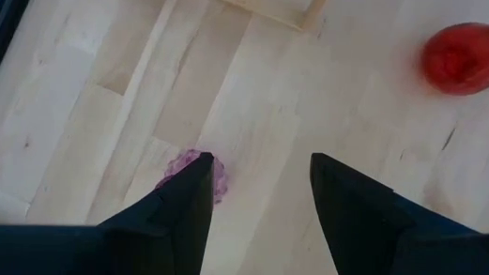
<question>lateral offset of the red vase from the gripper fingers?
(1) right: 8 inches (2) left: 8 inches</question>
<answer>(1) right: 8 inches</answer>
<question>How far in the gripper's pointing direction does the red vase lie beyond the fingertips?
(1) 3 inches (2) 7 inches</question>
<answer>(2) 7 inches</answer>
